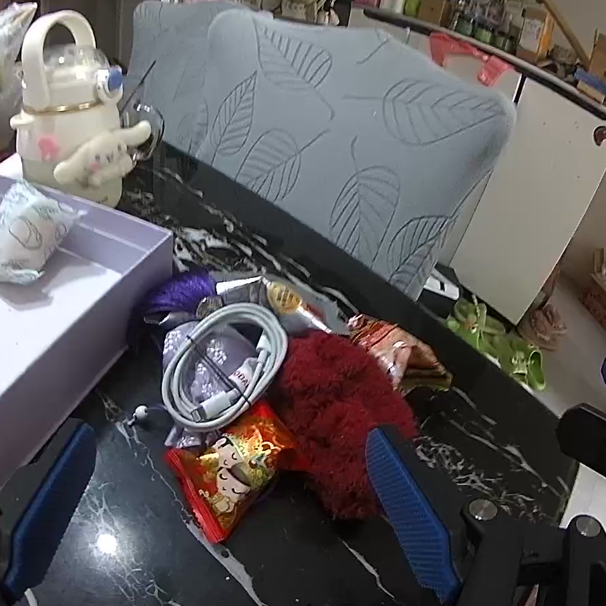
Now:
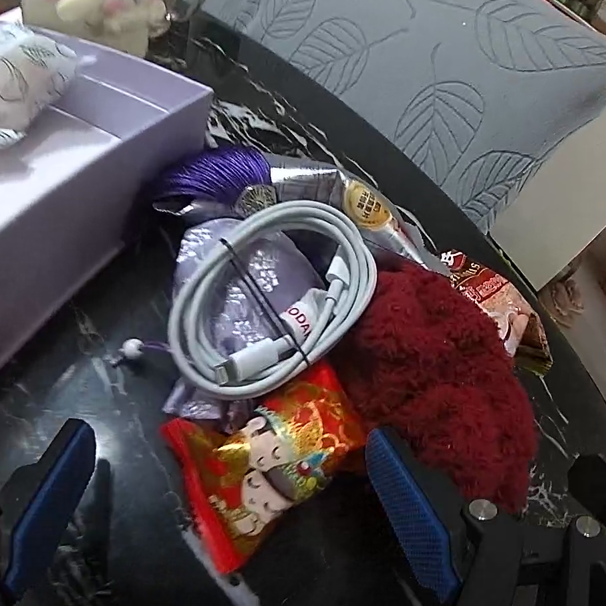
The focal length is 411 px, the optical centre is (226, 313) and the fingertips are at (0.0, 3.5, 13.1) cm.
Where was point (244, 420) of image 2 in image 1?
[214, 442]
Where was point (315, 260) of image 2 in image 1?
[253, 340]
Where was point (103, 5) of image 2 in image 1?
[86, 167]
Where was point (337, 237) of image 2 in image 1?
[260, 324]
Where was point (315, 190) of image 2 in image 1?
[247, 293]
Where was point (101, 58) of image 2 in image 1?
[91, 211]
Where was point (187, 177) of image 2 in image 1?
[163, 298]
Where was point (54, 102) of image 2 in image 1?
[60, 244]
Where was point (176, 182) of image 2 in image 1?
[156, 302]
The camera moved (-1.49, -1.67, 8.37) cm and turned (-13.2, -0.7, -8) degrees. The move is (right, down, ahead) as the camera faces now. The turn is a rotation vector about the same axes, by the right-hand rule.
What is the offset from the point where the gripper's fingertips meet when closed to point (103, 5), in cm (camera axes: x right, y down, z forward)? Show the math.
Same point in image 1: (86, 167)
Lens distortion: too large to triangulate
Estimated depth ≈ 18.1 cm
Right of the camera ≈ -7.1 cm
Down from the camera ≈ -17.9 cm
From the fingertips = (right, down, depth) - fingertips = (-7.1, -17.9, 18.1) - (0.0, 3.5, 13.1) = (-7.1, -21.4, 5.0) cm
Is that point where the fingertips would close? no
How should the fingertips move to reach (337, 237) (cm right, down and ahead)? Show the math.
Same point in image 1: (260, 324)
Lens distortion: too large to triangulate
Estimated depth ≈ 14.1 cm
Right of the camera ≈ 4.0 cm
Down from the camera ≈ -2.7 cm
From the fingertips = (right, down, depth) - fingertips = (4.0, -2.7, 14.1) - (0.0, 3.5, 13.1) = (4.0, -6.2, 1.0) cm
Is that point where the fingertips would close? no
